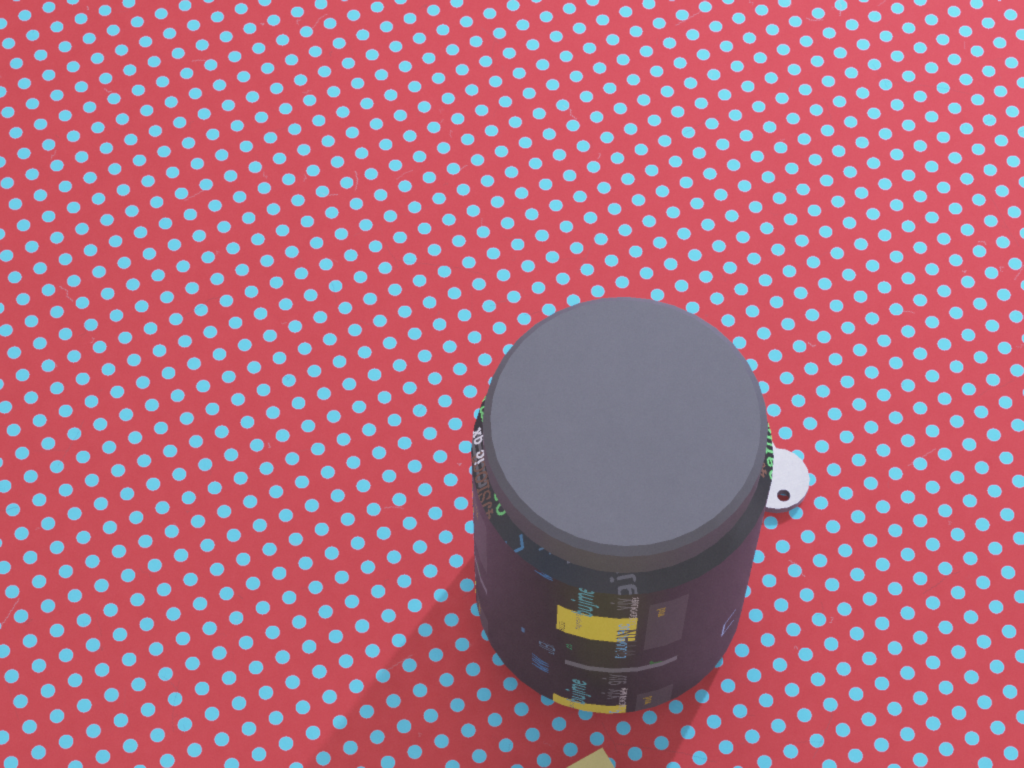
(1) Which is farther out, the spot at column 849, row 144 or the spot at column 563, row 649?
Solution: the spot at column 849, row 144
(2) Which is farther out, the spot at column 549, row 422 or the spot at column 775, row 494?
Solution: the spot at column 775, row 494
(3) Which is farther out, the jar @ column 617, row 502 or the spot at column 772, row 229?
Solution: the spot at column 772, row 229
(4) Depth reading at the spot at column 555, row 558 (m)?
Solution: about 0.649m
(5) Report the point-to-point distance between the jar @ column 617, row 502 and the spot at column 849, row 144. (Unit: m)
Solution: about 0.225m
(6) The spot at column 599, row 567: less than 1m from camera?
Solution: yes
